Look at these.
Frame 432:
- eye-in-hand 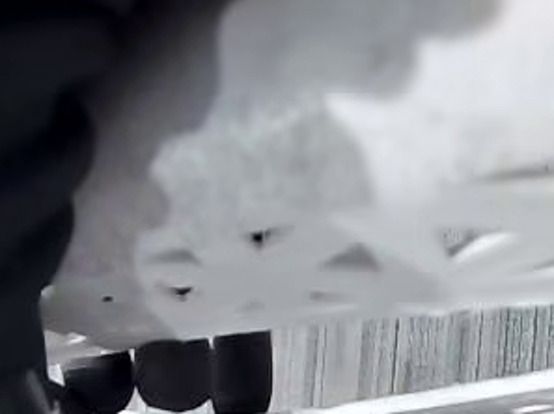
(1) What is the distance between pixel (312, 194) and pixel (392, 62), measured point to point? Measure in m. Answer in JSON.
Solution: {"result_m": 0.017}
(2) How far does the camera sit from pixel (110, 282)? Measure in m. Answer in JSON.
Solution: {"result_m": 0.085}
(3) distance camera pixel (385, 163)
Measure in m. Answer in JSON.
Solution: {"result_m": 0.061}
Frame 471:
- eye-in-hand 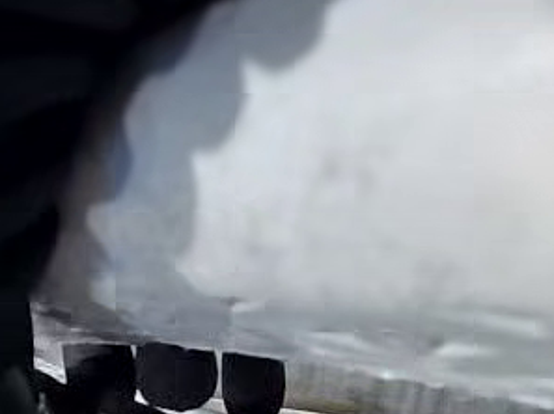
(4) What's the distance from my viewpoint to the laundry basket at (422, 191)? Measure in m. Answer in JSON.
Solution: {"result_m": 0.055}
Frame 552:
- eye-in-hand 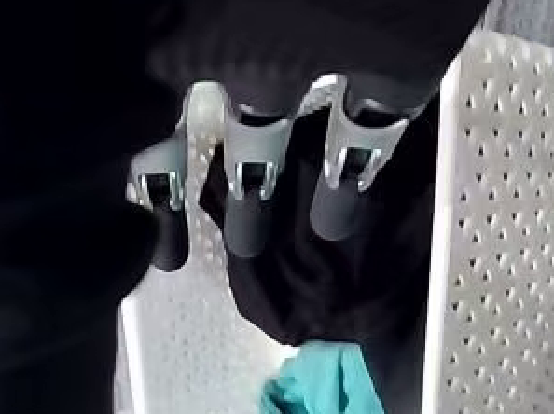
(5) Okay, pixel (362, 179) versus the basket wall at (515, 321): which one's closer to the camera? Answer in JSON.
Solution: {"result": "pixel (362, 179)"}
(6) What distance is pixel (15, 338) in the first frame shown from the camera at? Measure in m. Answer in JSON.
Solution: {"result_m": 0.066}
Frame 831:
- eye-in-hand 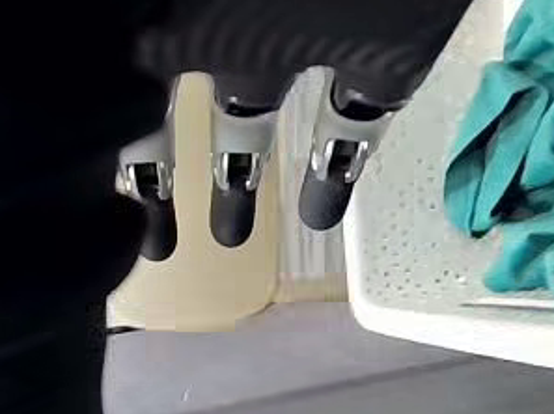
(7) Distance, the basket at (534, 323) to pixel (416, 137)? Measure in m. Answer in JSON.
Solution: {"result_m": 0.185}
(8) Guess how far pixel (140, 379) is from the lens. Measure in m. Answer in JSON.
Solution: {"result_m": 0.635}
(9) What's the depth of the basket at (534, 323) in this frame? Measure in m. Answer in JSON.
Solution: {"result_m": 0.307}
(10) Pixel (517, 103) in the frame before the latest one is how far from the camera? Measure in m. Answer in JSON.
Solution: {"result_m": 0.223}
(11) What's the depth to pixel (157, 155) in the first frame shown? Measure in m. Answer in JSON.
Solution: {"result_m": 0.062}
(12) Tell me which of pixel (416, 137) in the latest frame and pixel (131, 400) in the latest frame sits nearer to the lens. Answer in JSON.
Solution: {"result": "pixel (416, 137) in the latest frame"}
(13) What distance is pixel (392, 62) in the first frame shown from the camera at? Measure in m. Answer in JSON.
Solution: {"result_m": 0.053}
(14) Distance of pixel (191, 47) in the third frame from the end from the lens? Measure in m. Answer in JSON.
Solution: {"result_m": 0.057}
